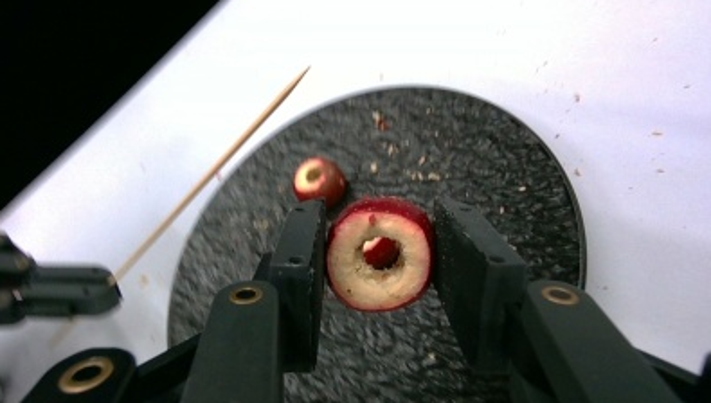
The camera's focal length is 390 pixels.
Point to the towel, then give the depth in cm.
I can't see the towel here.
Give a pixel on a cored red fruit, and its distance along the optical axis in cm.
x=380, y=254, 10.4 cm
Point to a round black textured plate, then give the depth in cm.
x=508, y=161, 18.4 cm
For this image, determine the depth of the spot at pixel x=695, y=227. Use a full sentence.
The camera is separated from the spot at pixel x=695, y=227 by 15.5 cm.
